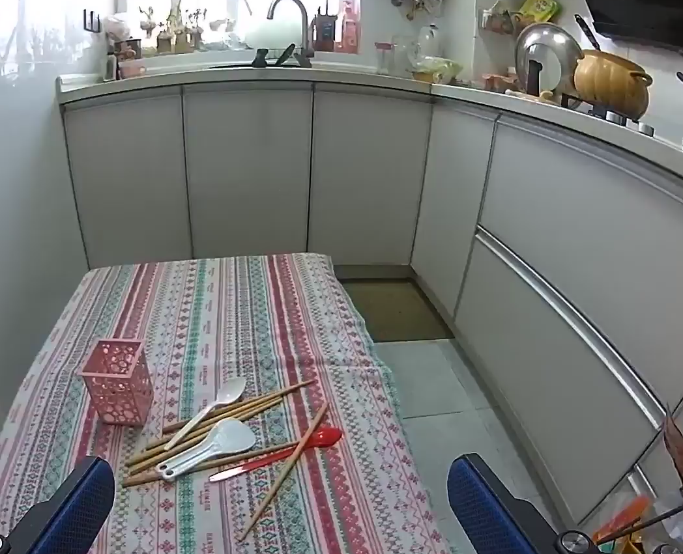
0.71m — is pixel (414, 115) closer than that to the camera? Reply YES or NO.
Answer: NO
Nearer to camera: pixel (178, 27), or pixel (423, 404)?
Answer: For pixel (178, 27) versus pixel (423, 404), closer to the camera is pixel (423, 404).
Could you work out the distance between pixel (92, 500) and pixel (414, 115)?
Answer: The real-world distance between pixel (92, 500) and pixel (414, 115) is approximately 1.399m.
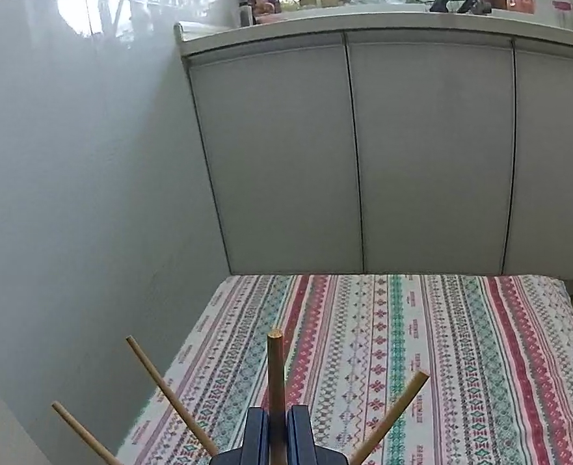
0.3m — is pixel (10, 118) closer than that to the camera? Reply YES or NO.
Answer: NO
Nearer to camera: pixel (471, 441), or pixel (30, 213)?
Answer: For pixel (471, 441) versus pixel (30, 213), closer to the camera is pixel (471, 441).
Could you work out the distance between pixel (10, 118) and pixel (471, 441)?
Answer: The real-world distance between pixel (10, 118) and pixel (471, 441) is approximately 0.707m.
